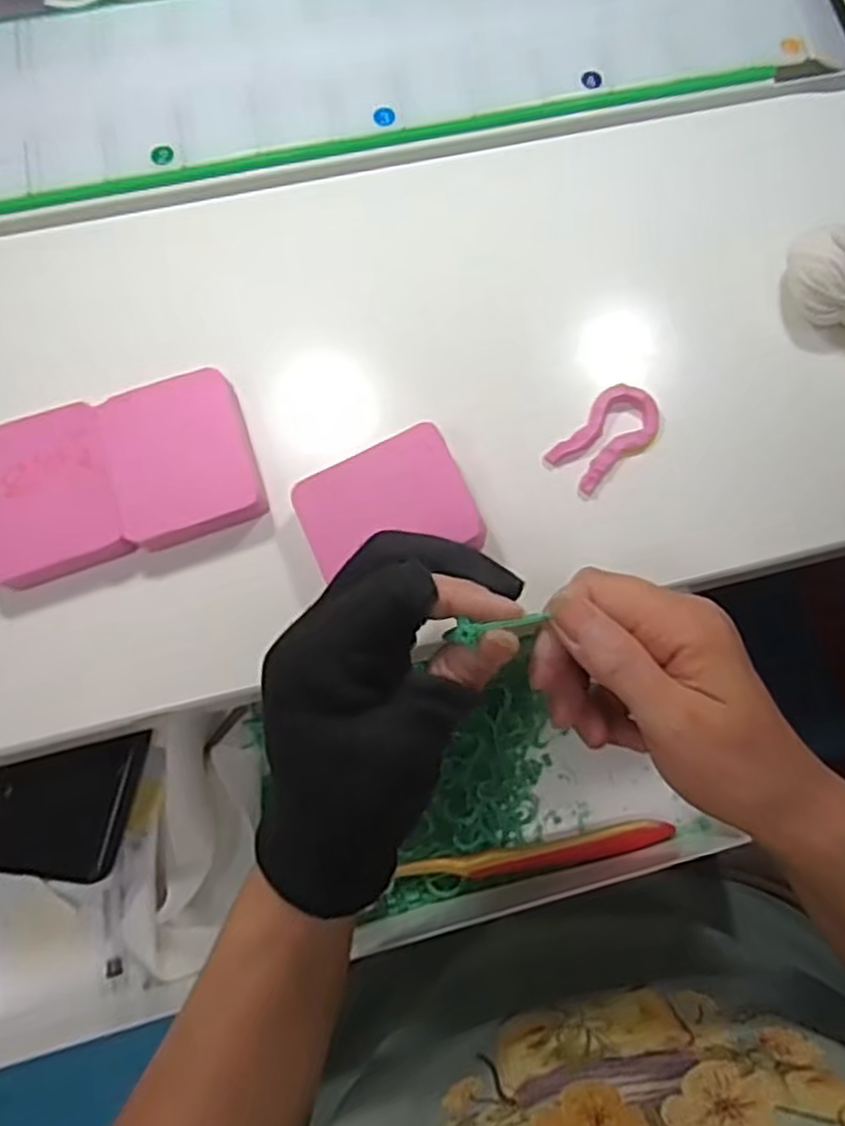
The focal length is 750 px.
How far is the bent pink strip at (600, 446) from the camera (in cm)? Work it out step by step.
Endpoints: (657, 403), (578, 490)
Physical size: about 5.6 cm
Size in pixels = sqrt((657 - 578)^2 + (490 - 403)^2) = 118 px
Depth = focal length * physical size / size in pixels = 750 * 5.6 / 118 = 35.6 cm
